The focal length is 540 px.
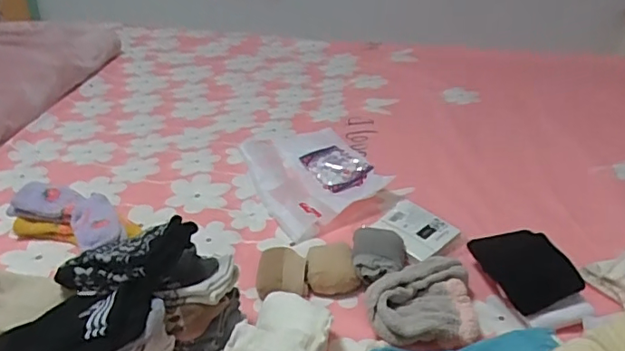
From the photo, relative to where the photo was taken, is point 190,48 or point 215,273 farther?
point 190,48

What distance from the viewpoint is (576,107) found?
1.09m

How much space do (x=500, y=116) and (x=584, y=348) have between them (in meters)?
0.86

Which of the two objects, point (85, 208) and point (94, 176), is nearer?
point (85, 208)

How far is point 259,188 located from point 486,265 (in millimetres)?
356

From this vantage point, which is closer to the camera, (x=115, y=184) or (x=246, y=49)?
(x=115, y=184)

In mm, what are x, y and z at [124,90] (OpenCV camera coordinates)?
(-374, -170, 1073)

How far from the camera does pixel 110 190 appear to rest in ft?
2.77

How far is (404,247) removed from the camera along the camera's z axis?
713 millimetres

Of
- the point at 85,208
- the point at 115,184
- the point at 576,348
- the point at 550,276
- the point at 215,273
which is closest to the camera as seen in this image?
the point at 576,348

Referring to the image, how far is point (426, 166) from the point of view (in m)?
0.87

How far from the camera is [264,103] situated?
1042mm

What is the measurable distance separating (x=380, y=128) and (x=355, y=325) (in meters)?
0.43

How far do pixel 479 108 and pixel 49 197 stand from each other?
0.83 m

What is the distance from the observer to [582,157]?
44.50 inches

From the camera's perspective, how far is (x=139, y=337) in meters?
0.50

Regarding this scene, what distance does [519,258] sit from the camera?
674mm

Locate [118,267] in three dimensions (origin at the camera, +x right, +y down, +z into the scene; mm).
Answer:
(-204, 96, 566)

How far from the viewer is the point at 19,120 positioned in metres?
0.92

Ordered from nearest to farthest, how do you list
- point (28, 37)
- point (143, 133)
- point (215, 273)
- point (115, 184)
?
point (215, 273) → point (115, 184) → point (143, 133) → point (28, 37)

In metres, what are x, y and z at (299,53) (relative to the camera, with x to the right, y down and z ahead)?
(-0.030, -0.278, 1.232)

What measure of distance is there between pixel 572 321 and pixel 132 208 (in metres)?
0.60

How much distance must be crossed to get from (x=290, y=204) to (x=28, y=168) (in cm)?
42.4
